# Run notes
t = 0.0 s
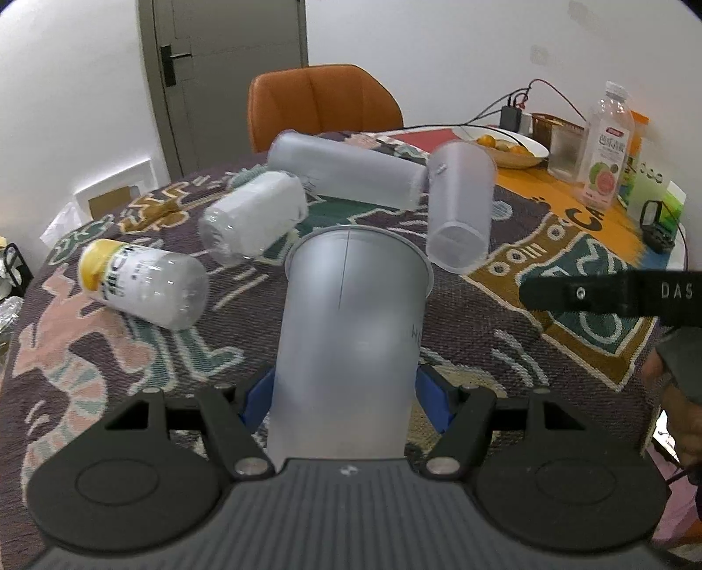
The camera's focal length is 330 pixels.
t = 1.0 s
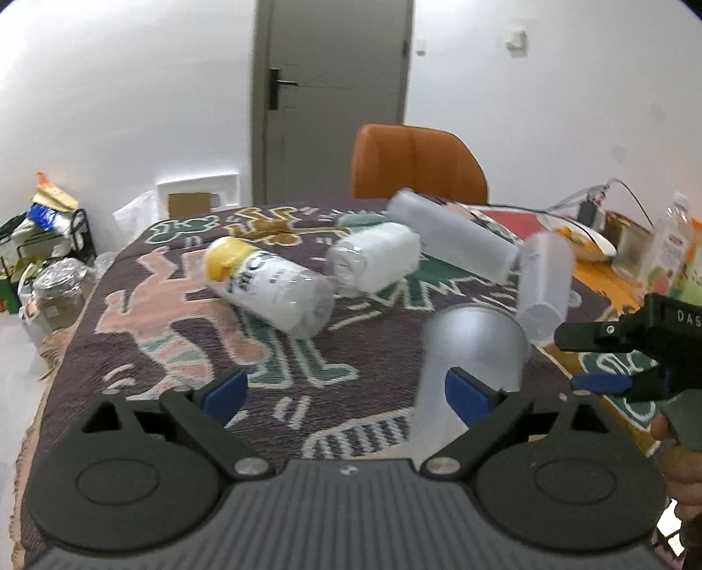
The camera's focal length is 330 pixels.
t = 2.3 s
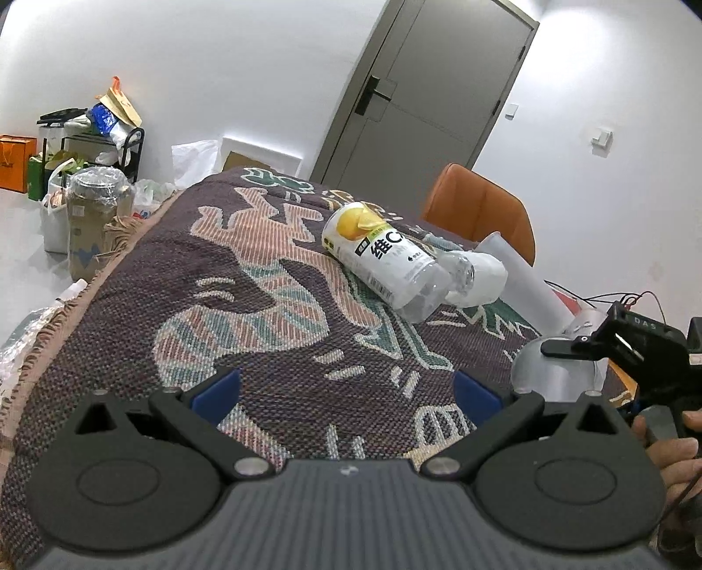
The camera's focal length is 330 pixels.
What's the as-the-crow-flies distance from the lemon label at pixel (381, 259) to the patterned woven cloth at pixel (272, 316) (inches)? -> 4.4
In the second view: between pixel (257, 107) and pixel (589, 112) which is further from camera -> pixel (257, 107)
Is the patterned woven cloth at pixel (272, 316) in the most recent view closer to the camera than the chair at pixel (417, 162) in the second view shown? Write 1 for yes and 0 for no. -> 1
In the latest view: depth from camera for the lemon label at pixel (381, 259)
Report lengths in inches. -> 11.4
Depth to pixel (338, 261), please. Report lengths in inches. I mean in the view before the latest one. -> 13.2
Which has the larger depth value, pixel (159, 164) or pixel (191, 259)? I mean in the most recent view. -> pixel (159, 164)
